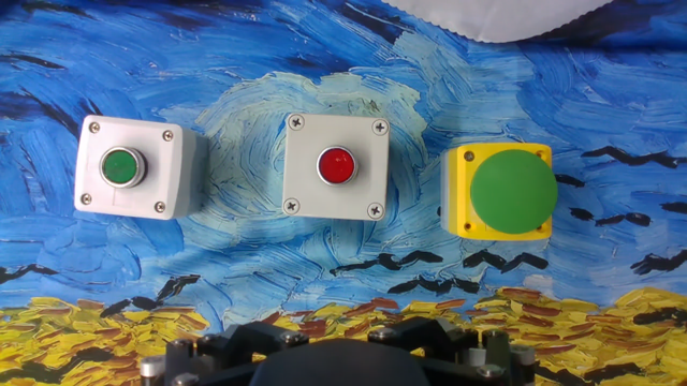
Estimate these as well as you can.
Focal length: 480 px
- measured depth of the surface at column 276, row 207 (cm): 41.7
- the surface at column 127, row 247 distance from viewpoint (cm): 41.6
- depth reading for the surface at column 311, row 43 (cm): 41.8
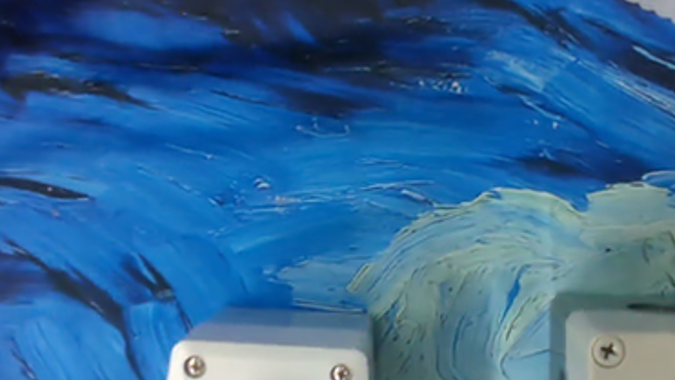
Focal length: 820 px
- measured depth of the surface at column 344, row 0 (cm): 36.3
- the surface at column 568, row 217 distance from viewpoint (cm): 35.8
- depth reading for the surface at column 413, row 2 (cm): 36.0
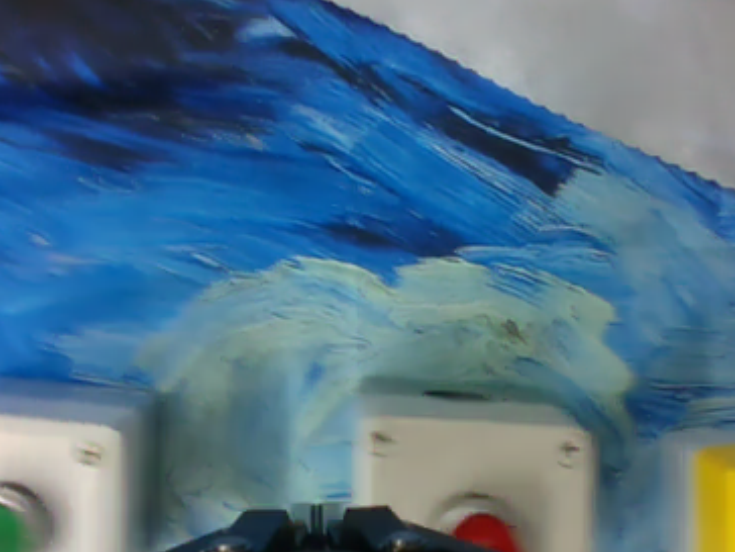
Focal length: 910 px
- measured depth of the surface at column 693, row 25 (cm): 36.1
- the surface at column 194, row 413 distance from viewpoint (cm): 36.9
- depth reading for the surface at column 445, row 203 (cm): 36.9
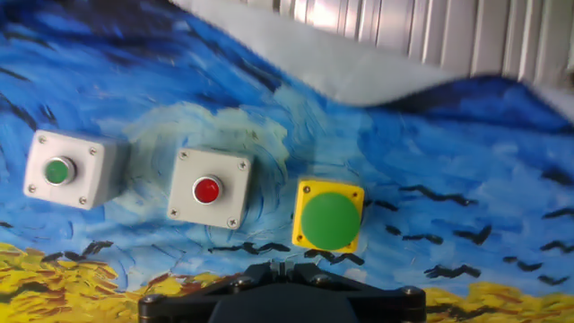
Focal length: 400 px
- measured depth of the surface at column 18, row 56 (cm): 46.8
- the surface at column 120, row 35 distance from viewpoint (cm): 47.0
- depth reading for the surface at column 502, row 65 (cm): 48.3
